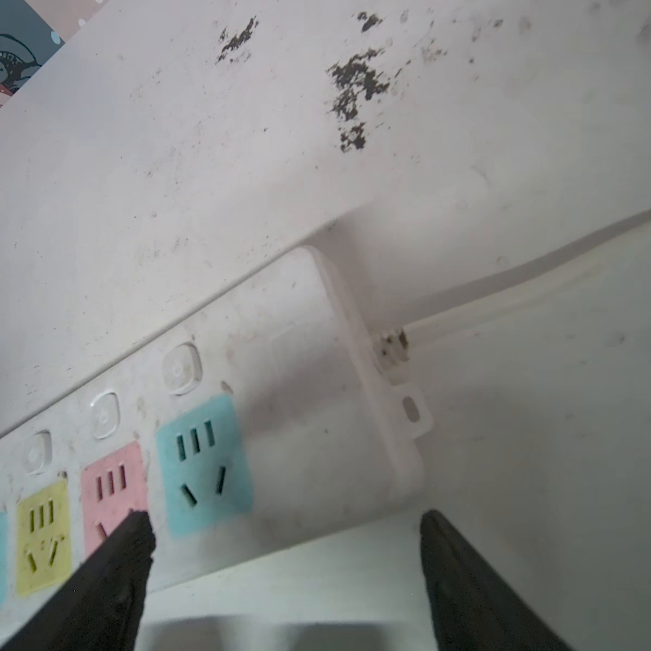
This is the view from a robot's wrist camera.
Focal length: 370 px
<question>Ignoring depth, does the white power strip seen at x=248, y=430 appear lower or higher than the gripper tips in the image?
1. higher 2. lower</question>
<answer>1</answer>
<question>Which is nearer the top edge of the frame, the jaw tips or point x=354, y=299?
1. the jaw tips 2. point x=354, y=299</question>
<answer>2</answer>
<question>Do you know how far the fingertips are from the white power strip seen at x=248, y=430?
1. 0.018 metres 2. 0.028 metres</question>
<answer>2</answer>
